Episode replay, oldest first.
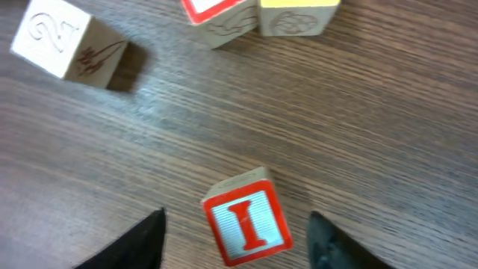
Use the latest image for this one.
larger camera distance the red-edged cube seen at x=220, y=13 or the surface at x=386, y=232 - The surface at x=386, y=232
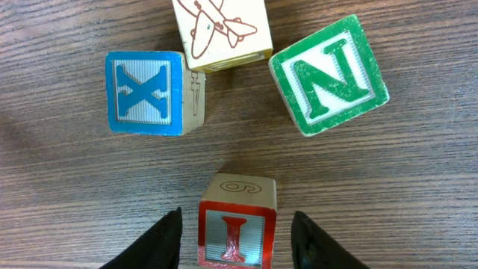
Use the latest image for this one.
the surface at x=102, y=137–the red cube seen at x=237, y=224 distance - 3.4 inches
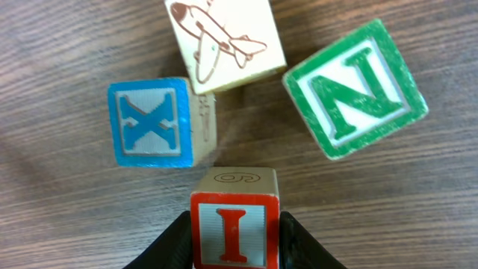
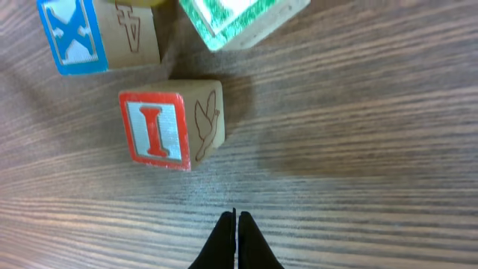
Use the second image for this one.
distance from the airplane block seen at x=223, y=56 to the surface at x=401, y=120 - 3.2 inches
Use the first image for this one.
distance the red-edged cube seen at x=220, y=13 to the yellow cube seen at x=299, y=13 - 1.2 inches
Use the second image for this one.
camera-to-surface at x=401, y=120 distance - 4.1 inches
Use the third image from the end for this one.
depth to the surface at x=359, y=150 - 4.3 inches
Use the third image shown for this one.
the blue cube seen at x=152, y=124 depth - 3.2 inches
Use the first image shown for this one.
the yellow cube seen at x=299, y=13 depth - 3.8 inches
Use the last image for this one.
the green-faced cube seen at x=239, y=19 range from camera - 2.5 inches
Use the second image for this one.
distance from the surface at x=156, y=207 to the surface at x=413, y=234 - 5.0 inches
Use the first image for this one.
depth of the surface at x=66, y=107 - 5.3 inches
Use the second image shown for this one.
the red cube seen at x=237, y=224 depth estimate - 3.5 inches
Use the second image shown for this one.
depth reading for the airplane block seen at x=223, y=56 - 3.2 inches
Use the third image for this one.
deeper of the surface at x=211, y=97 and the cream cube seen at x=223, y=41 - The surface at x=211, y=97
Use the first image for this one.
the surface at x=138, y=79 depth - 5.1 inches
